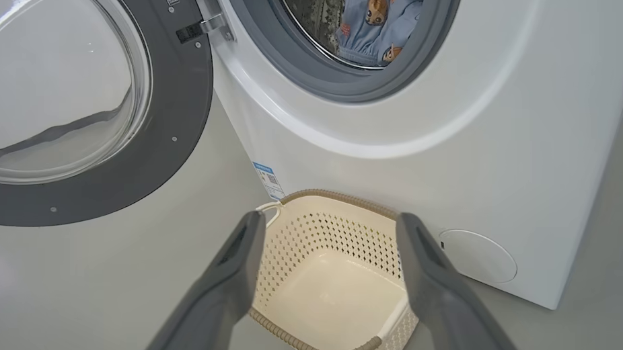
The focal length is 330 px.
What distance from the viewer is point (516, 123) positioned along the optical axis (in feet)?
0.933

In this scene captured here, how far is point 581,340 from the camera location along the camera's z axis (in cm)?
38.6

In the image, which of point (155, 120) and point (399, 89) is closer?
point (399, 89)

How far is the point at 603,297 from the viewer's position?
16.30 inches

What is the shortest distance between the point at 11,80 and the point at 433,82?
0.480 meters

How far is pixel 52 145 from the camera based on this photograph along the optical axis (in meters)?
0.432

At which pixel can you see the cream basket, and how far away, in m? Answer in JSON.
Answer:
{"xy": [330, 286], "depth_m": 0.570}

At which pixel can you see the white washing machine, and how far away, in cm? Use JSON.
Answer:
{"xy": [529, 93], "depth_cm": 26.2}

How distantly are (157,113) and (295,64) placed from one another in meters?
0.215

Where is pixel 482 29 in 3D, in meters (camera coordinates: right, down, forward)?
(0.145, -0.124, 0.270)

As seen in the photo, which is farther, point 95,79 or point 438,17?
point 95,79

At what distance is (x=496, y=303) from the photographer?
1.463 feet

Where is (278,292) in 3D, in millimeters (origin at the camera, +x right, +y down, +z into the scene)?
(-56, 204, 577)

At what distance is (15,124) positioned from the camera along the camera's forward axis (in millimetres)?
399

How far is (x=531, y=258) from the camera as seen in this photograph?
374 millimetres

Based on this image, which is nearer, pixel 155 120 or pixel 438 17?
pixel 438 17

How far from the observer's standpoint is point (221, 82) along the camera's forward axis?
573 mm

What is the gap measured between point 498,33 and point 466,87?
0.058 metres

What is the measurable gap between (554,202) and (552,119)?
9.3cm
